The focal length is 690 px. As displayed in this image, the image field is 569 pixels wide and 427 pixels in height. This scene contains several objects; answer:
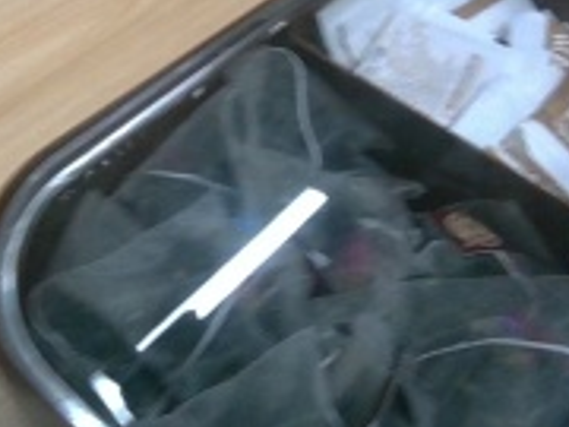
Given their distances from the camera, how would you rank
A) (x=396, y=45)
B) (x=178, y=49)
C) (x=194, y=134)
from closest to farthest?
(x=194, y=134)
(x=396, y=45)
(x=178, y=49)

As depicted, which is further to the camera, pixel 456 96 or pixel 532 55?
pixel 532 55

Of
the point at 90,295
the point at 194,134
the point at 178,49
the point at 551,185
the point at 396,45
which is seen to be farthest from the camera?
the point at 178,49

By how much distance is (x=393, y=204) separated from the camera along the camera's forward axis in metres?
0.185

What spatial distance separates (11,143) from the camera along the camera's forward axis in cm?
23.8

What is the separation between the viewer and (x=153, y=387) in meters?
0.146

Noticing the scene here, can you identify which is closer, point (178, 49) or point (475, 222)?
point (475, 222)

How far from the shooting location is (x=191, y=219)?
168 millimetres

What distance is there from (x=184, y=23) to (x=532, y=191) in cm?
16.5

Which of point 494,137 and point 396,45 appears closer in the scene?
point 494,137

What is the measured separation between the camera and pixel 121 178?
173 mm

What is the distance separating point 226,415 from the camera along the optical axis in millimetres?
144

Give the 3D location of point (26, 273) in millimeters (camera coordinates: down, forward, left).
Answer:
(13, 145, 55)

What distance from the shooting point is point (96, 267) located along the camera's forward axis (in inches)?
5.98

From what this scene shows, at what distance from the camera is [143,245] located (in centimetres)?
16.0

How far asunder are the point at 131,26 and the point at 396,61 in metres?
0.116

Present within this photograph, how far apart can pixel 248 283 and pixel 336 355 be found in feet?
0.085

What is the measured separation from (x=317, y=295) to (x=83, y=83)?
149mm

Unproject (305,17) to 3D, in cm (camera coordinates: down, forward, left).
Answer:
(-6.3, 21.6, -0.6)

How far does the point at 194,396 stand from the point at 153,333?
16 millimetres

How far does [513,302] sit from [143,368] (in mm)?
85

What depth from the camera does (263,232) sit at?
0.163 m

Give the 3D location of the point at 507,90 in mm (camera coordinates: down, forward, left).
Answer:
(-41, 231, -74)
